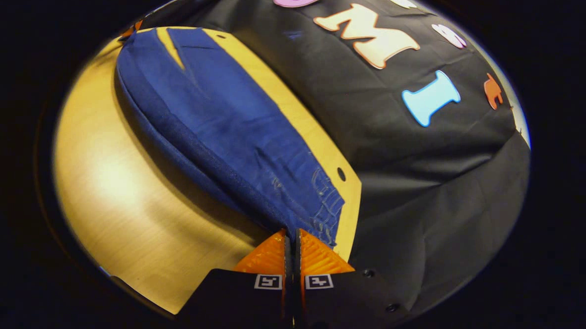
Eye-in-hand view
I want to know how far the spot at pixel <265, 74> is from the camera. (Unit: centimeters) Approximately 49.2 centimeters
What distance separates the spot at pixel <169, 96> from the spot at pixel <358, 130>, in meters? Approximately 0.601 meters
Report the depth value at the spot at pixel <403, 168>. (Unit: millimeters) Approximately 593 millimeters
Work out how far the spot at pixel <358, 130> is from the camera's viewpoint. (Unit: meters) Approximately 0.570 meters
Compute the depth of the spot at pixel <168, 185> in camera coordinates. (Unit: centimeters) Approximately 14.0 centimeters
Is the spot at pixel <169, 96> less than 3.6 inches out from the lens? No
